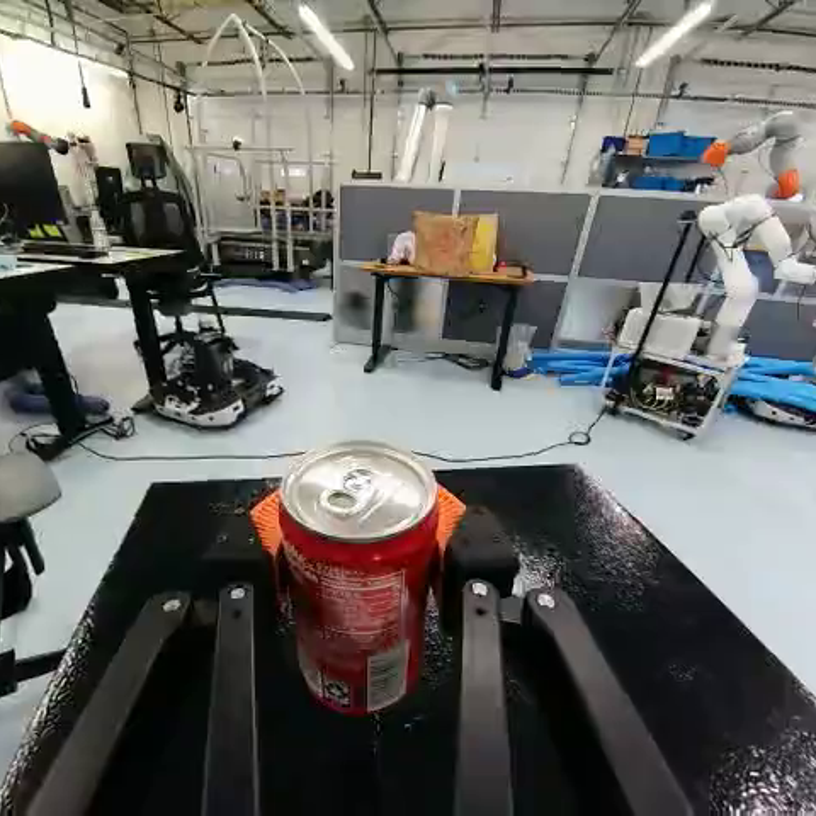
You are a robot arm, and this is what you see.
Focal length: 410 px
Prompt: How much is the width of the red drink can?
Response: roughly 1.9 inches

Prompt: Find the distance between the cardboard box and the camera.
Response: roughly 89.0 inches

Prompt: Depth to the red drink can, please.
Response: roughly 5.3 inches

